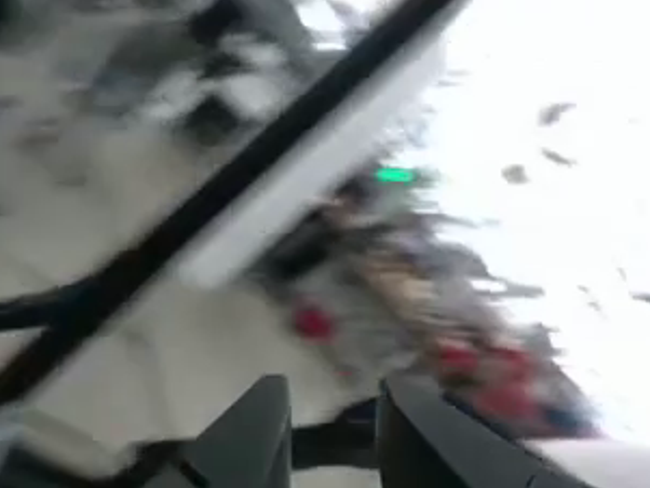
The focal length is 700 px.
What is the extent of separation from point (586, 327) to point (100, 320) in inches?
159.05

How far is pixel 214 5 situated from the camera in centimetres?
460.7

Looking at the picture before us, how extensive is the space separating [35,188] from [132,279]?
3.008 m

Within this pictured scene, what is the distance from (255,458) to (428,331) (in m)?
4.857

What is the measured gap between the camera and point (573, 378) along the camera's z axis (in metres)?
4.281

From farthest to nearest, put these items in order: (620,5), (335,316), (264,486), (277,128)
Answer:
(335,316) → (620,5) → (277,128) → (264,486)

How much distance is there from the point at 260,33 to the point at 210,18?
1.124 ft

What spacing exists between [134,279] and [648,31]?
412.4 centimetres

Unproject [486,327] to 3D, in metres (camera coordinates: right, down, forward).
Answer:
(1.047, 0.550, 4.650)

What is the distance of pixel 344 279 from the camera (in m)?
5.376

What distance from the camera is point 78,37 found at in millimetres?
4537

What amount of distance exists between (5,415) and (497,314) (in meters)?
4.204

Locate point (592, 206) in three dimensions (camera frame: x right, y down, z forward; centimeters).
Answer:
(154.9, -21.4, 422.0)

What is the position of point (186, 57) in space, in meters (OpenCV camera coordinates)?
(-0.942, -1.254, 4.728)

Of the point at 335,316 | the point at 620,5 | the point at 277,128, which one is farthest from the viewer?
the point at 335,316

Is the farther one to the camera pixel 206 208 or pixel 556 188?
pixel 556 188

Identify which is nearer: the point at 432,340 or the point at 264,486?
the point at 264,486

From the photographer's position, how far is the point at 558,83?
4320 mm

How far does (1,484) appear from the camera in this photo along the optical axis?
0.689 m

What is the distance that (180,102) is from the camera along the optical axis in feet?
15.901

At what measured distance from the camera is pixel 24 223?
3.012 m

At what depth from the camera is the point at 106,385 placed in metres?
2.759
